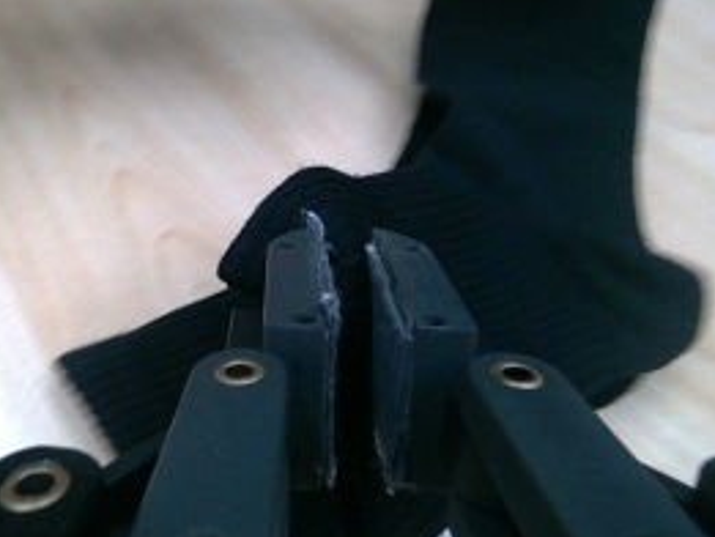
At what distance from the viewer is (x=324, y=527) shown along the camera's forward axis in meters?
0.111

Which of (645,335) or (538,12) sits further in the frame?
(538,12)

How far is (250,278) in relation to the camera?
12.9 cm

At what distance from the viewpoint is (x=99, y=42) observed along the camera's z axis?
22.2cm

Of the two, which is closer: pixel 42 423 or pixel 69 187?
pixel 42 423

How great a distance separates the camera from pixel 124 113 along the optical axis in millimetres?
203

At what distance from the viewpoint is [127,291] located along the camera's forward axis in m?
0.163

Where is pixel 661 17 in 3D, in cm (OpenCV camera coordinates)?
(15.5, -12.9, 32.0)

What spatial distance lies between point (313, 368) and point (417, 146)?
151 mm

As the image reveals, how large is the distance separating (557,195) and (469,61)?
0.064m

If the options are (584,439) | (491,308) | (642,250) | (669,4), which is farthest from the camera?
(669,4)

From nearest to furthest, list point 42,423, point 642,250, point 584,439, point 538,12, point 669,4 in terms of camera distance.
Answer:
point 584,439, point 42,423, point 642,250, point 538,12, point 669,4

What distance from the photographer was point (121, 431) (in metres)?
0.121

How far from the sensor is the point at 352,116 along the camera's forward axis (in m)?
0.226

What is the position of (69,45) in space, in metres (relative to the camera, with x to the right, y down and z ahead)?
(-0.111, -0.086, 0.218)

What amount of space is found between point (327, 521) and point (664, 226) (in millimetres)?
174

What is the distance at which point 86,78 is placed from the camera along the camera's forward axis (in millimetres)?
209

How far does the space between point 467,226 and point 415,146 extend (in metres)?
0.051

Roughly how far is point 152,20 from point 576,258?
0.187m

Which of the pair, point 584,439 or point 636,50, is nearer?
point 584,439

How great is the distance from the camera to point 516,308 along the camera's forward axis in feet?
0.562

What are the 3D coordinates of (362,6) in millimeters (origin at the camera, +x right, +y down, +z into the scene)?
(2, -120, 271)

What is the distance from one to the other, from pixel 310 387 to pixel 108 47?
0.642 ft
